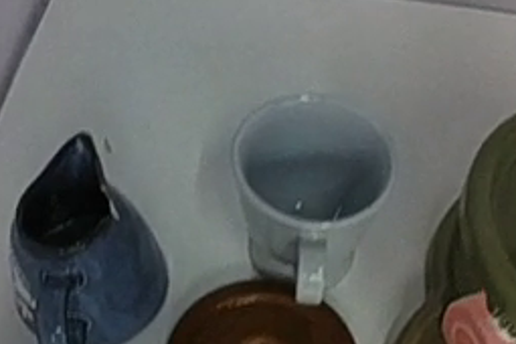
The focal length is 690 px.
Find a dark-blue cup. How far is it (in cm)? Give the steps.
Position in the image: (92, 278)
Endpoints: (15, 285), (141, 216)
Span in pixels = sqrt((141 - 15)**2 + (285 - 216)**2) = 144 px
Real span ~ 7.8 cm
Depth = focal length * real span / span in pixels = 690 * 7.8 / 144 = 37.4 cm
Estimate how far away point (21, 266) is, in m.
0.338
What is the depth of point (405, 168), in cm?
47.3
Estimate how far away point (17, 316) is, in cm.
39.3
